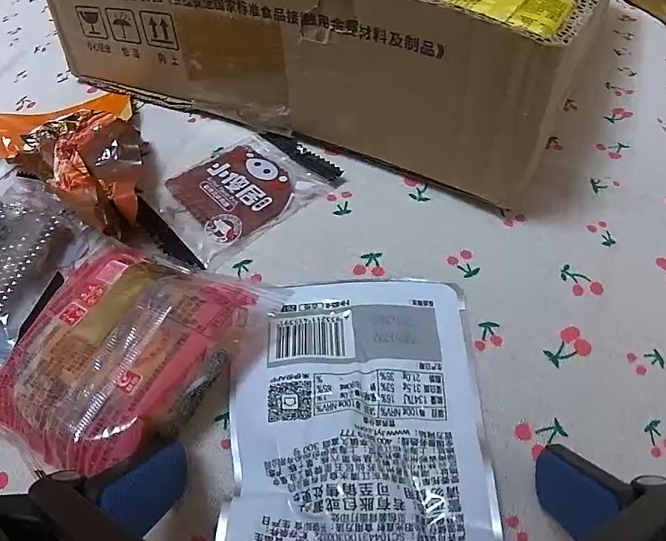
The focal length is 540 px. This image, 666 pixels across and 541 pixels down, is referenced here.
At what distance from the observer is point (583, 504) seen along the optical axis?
0.320 ft

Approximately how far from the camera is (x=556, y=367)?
0.535 ft

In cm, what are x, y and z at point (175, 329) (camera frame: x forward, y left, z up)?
(14.9, 4.5, -1.6)

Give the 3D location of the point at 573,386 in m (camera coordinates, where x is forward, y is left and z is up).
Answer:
(0.159, -0.077, -0.036)

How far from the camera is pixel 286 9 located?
0.582 feet

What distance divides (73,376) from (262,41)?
13.6cm

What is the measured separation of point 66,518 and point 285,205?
0.15 metres

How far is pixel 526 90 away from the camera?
0.514 feet

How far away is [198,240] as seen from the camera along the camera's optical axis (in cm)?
19.4

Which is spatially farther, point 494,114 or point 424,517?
point 494,114

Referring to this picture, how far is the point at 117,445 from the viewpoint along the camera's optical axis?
0.13 meters

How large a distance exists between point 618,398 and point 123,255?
170 mm

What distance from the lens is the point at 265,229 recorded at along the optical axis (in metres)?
0.20

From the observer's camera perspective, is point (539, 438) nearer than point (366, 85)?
Yes

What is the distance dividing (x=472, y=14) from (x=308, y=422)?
13.1 centimetres

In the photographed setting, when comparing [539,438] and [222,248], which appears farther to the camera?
[222,248]

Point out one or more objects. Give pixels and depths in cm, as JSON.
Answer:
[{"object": "white-and-blue packet", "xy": [360, 402], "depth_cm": 15.6}]

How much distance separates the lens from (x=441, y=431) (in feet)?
0.49
